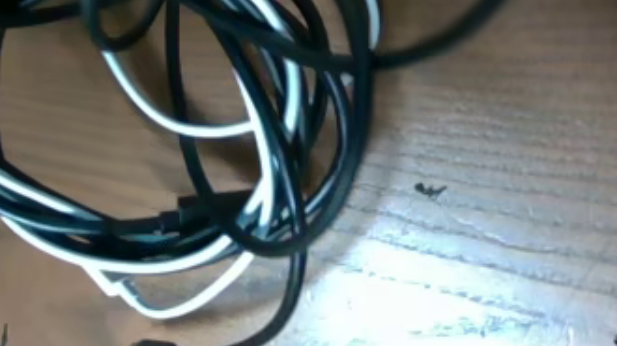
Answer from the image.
Let me know the depth of the point at column 588, row 90. [millimetres] The point at column 588, row 90 lies at roughly 177 millimeters from the camera.
Based on this photo, what's the distance between the point at column 169, row 279 and the point at column 453, row 173? [millimetres] Going straight from the point at column 169, row 279 to the point at column 453, row 173 covers 120 millimeters.
Report the point-to-point distance between the point at column 266, row 315 and the point at column 472, row 73. [millimetres] The distance of the point at column 266, row 315 from the point at column 472, row 73 is about 114 millimeters.
Estimate the distance from the camera to the point at column 445, row 81. [millimetres] Seen from the camera, the point at column 445, row 81 lies at a depth of 191 millimeters.
Which one is more in the foreground, the point at column 266, row 315 or the point at column 453, row 173? Looking at the point at column 266, row 315 and the point at column 453, row 173, what sits nearer the lens is the point at column 453, row 173.
How far is the point at column 169, row 279 from where the picture was taken? [millimetres] The distance from the camera to the point at column 169, row 279 is 243 millimeters.
Say the depth of the point at column 472, row 73. [millimetres] Relative to the camera, the point at column 472, row 73 sits at a depth of 188 millimeters.
